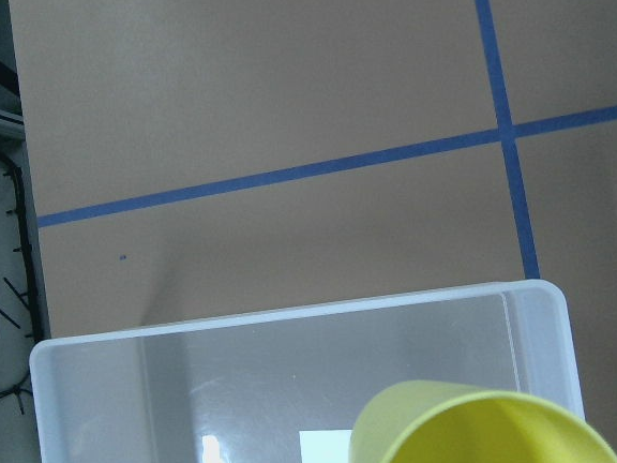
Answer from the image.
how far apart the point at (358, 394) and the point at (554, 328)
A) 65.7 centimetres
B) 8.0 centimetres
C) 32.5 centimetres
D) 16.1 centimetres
D) 16.1 centimetres
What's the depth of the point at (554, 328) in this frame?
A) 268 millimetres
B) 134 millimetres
A) 268 millimetres
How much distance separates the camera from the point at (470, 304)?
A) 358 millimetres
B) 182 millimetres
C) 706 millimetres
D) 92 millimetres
A) 358 millimetres
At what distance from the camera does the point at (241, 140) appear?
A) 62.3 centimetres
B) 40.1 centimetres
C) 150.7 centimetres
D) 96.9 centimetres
B) 40.1 centimetres
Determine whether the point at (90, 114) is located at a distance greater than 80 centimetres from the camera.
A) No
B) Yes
A) No
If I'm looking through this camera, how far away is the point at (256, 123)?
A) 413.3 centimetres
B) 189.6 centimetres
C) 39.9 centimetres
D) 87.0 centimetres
C) 39.9 centimetres
